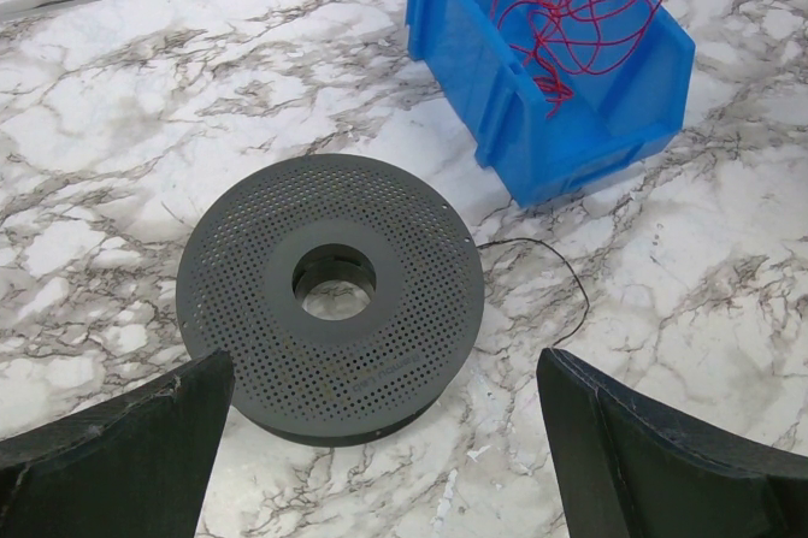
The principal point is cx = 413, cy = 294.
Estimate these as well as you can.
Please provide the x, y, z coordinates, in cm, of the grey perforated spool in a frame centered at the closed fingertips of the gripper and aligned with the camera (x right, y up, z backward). [-4.9, 7.3, -21.1]
